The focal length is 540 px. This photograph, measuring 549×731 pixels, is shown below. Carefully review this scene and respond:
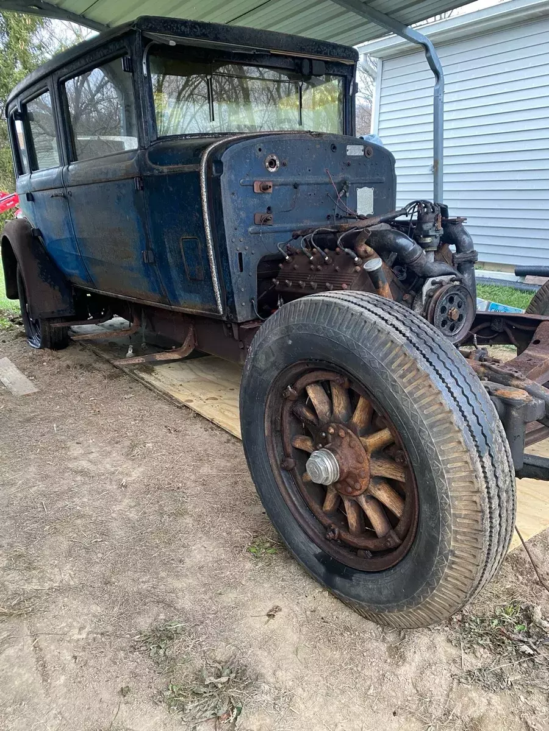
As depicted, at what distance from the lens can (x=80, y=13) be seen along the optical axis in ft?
21.3

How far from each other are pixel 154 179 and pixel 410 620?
2666 millimetres

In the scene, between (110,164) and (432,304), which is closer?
(432,304)

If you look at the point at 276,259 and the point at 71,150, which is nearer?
the point at 276,259

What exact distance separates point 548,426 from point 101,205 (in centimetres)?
313

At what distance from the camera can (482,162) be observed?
8859 millimetres

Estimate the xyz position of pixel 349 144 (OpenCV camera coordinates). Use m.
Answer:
(0.47, -1.38, 3.38)

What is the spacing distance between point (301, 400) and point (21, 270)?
3.96 m

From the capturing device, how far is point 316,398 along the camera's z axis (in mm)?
2041

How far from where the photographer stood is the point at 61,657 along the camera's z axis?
187 cm

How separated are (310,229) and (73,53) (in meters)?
2.12

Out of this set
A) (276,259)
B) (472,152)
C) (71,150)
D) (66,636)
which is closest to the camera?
(66,636)

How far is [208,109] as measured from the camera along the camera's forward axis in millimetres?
3424

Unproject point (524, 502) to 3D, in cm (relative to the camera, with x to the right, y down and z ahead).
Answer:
(122, 67, 265)

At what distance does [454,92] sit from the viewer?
351 inches

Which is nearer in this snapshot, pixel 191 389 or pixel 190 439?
pixel 190 439

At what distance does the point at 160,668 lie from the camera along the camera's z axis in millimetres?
1819

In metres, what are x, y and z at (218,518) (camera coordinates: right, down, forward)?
(-0.28, 0.75, 2.68)

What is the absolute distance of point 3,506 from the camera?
2.82 meters

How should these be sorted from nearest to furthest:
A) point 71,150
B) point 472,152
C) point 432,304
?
point 432,304
point 71,150
point 472,152

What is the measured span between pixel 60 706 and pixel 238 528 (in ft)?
3.48

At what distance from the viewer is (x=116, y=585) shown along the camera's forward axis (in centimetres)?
222

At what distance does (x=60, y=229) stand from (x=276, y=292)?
2.41m
